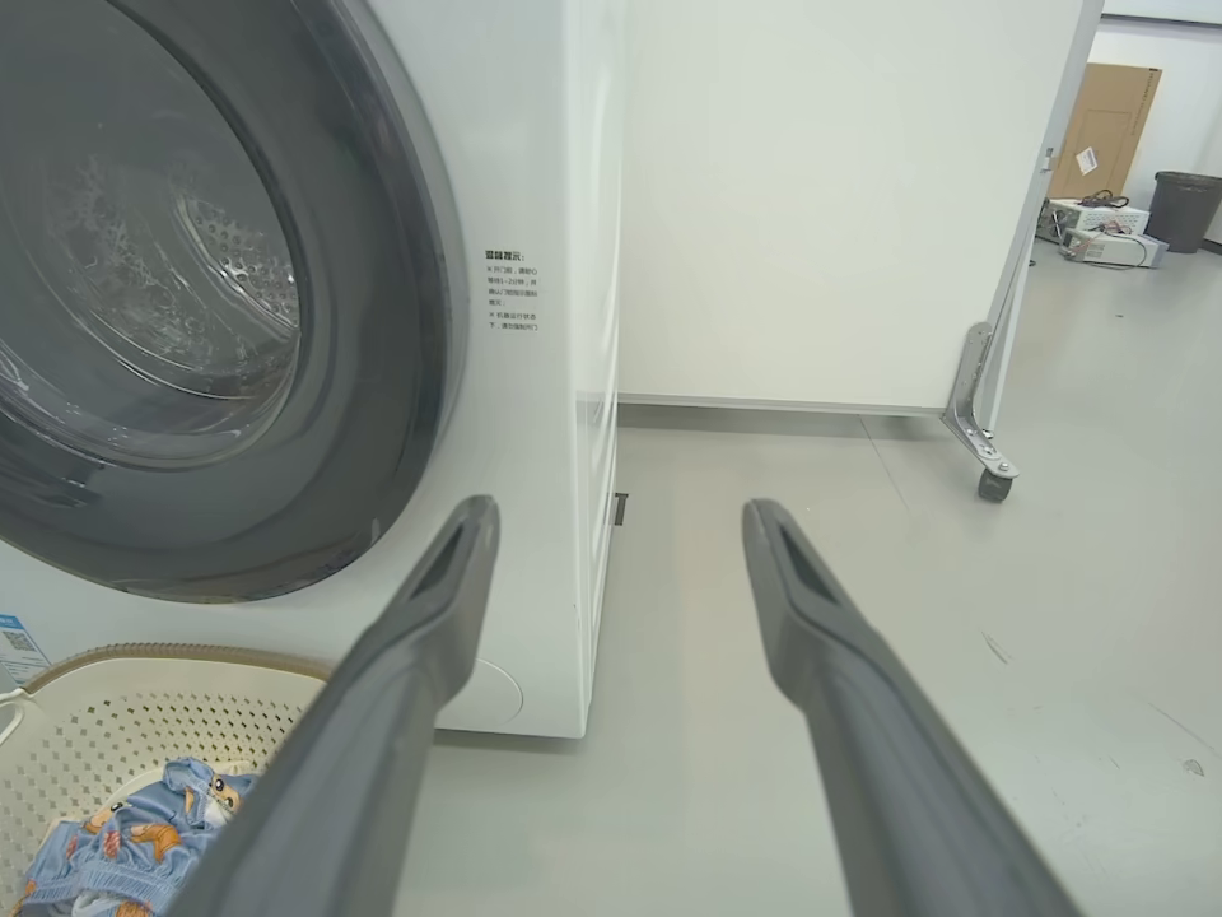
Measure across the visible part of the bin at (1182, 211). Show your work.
Actual size ~ 22.5 cm
Edge pixels: (1149, 206), (1212, 217)
Apparent size = sqrt((1212 - 1149)**2 + (217 - 206)**2) = 64 px
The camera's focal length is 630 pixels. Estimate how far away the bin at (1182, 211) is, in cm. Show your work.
Depth = focal length * actual size / apparent size = 630 * 22.5 / 64 = 221.5 cm
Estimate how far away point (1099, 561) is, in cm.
79.2
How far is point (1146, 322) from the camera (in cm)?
159.2
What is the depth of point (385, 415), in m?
0.336
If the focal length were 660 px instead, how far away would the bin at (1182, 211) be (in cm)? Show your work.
Depth = focal length * actual size / apparent size = 660 * 22.5 / 64 = 232.0 cm
